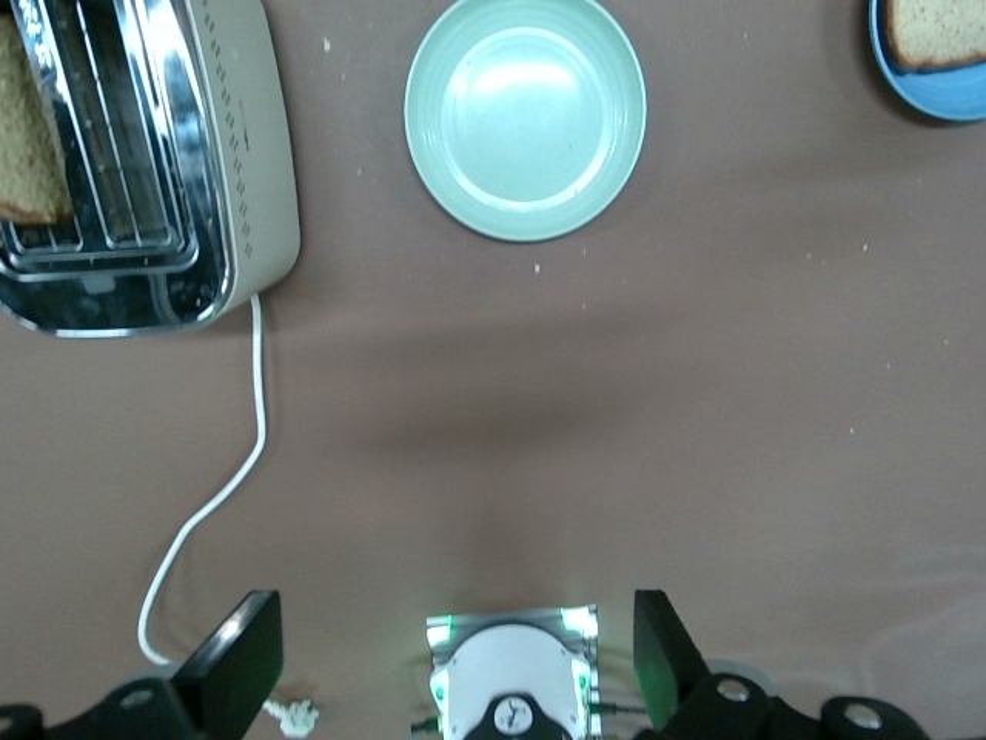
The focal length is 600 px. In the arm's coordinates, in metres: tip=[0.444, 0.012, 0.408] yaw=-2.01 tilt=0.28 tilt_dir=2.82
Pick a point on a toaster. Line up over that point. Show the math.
Toaster: pixel (162, 96)
Going straight down, the gripper lands at: (471, 284)
Offset right in the image ≈ -0.165 m
Offset up in the image ≈ 0.148 m
Image right, in the arm's axes = (cos(yaw), sin(yaw)) = (cos(-2.01), sin(-2.01)) = (-0.425, -0.905)
Image up, in the arm's axes = (-sin(yaw), cos(yaw)) = (0.905, -0.425)
Move = offset right × image right + offset up × image up = -0.165 × (-0.425, -0.905) + 0.148 × (0.905, -0.425) = (0.204, 0.086) m
Target = tip + move = (0.444, 0.012) + (0.204, 0.086) = (0.648, 0.098) m
Distance to move = √(0.204² + 0.086²) = 0.221 m
Lined up before the move (within 0.02 m)? 0.221 ≥ 0.02, so no
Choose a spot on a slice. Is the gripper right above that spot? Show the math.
Slice: pixel (36, 199)
Going straight down, the gripper lands at: (471, 284)
Offset right in the image ≈ -0.245 m
Offset up in the image ≈ 0.095 m
Image right, in the arm's axes = (cos(yaw), sin(yaw)) = (cos(-2.01), sin(-2.01)) = (-0.425, -0.905)
Image up, in the arm's axes = (-sin(yaw), cos(yaw)) = (0.905, -0.425)
Move = offset right × image right + offset up × image up = -0.245 × (-0.425, -0.905) + 0.095 × (0.905, -0.425) = (0.190, 0.181) m
Target = tip + move = (0.444, 0.012) + (0.190, 0.181) = (0.634, 0.193) m
Distance to move = √(0.190² + 0.181²) = 0.262 m
Lined up (within 0.02 m)? 0.262 ≥ 0.02, so no
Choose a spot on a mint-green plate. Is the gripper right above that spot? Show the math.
Mint-green plate: pixel (526, 104)
Going straight down, the gripper lands at: (471, 284)
Offset right in the image ≈ 0.051 m
Offset up in the image ≈ 0.152 m
Image right, in the arm's axes = (cos(yaw), sin(yaw)) = (cos(-2.01), sin(-2.01)) = (-0.425, -0.905)
Image up, in the arm's axes = (-sin(yaw), cos(yaw)) = (0.905, -0.425)
Move = offset right × image right + offset up × image up = 0.051 × (-0.425, -0.905) + 0.152 × (0.905, -0.425) = (0.116, -0.111) m
Target = tip + move = (0.444, 0.012) + (0.116, -0.111) = (0.560, -0.099) m
Distance to move = √(0.116² + (-0.111)²) = 0.161 m
Lined up (within 0.02 m)? 0.161 ≥ 0.02, so no
